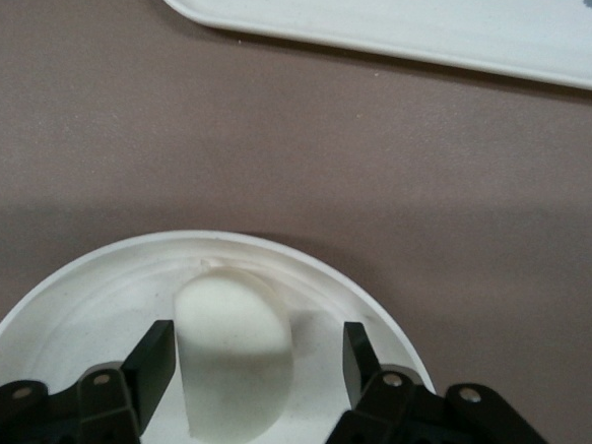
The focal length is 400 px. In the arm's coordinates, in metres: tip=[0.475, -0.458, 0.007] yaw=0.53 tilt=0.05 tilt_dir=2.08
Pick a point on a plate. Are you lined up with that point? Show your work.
Plate: at (96, 287)
Going straight down, the gripper lands at: (257, 353)
Error right in the picture ≈ -0.068 m
Error up in the picture ≈ 0.029 m
Picture right, in the arm's axes = (cos(yaw), sin(yaw)) = (cos(0.53), sin(0.53)) = (0.863, 0.506)
Picture up, in the arm's axes = (-sin(yaw), cos(yaw)) = (-0.506, 0.863)
Move = error right × picture right + error up × picture up = -0.068 × (0.863, 0.506) + 0.029 × (-0.506, 0.863) = (-0.073, -0.009) m
New position = tip + move = (0.475, -0.458) + (-0.073, -0.009) = (0.402, -0.467) m
Length of the move = √((-0.073)² + (-0.009)²) = 0.074 m
Lined up (within 0.02 m)? 0.074 ≥ 0.02, so no
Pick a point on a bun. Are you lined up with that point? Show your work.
Bun: at (233, 347)
Going straight down, the gripper lands at: (257, 353)
Error right in the picture ≈ -0.006 m
Error up in the picture ≈ 0.014 m
Picture right, in the arm's axes = (cos(yaw), sin(yaw)) = (cos(0.53), sin(0.53)) = (0.863, 0.506)
Picture up, in the arm's axes = (-sin(yaw), cos(yaw)) = (-0.506, 0.863)
Move = error right × picture right + error up × picture up = -0.006 × (0.863, 0.506) + 0.014 × (-0.506, 0.863) = (-0.012, 0.009) m
New position = tip + move = (0.475, -0.458) + (-0.012, 0.009) = (0.463, -0.449) m
Length of the move = √((-0.012)² + 0.009²) = 0.015 m
Lined up (within 0.02 m)? 0.015 < 0.02, so yes
